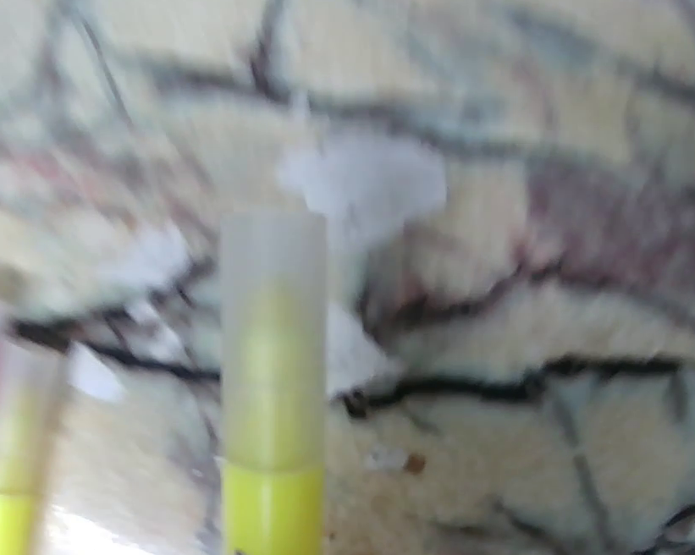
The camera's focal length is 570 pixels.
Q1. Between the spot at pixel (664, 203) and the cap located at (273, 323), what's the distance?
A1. It's about 10.0 centimeters.

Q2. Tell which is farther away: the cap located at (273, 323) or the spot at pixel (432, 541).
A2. The spot at pixel (432, 541), it's more distant.

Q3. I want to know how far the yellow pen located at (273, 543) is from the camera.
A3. Roughly 7.3 centimeters.

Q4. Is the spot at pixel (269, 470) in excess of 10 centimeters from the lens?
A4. nope

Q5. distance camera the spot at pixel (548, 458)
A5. 11.3 centimeters.

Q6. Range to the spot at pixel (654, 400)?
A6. Looks like 11.3 centimeters.

